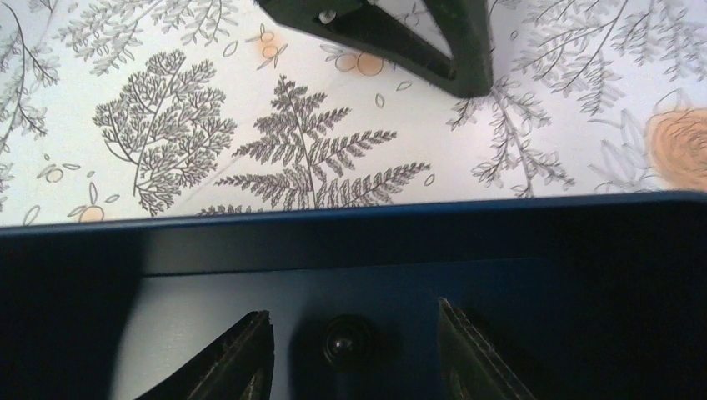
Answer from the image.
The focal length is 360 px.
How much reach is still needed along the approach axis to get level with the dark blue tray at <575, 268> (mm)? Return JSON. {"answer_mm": 23}
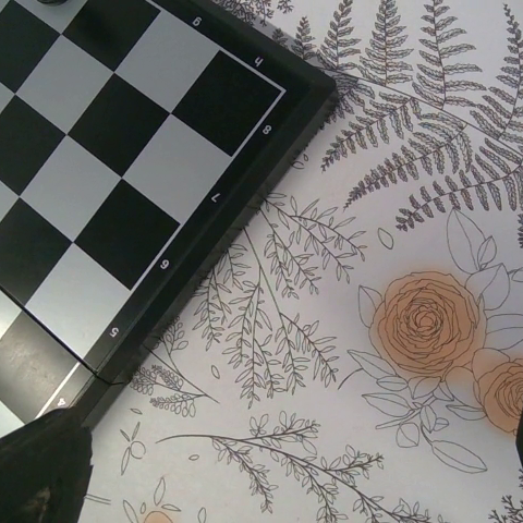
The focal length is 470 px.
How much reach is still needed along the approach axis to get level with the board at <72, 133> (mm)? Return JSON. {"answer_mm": 118}
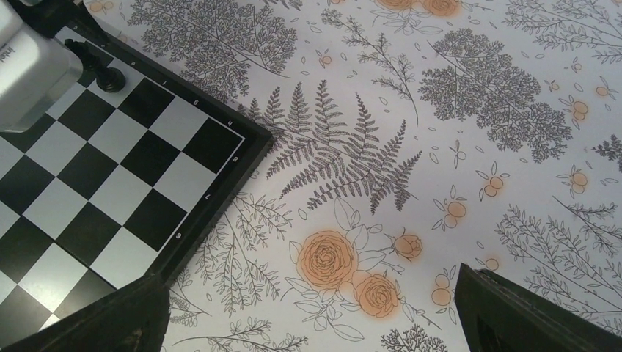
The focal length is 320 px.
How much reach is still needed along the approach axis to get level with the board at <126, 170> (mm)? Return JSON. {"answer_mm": 126}
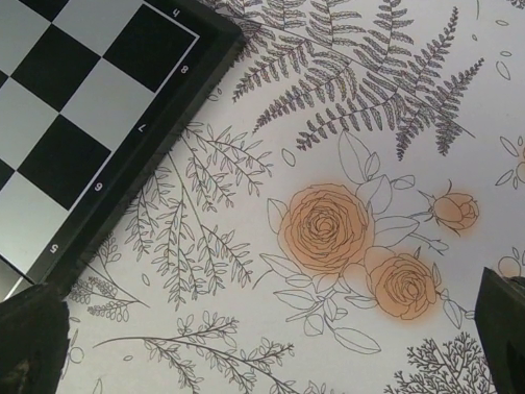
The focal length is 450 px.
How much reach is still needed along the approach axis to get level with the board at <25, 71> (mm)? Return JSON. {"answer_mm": 127}
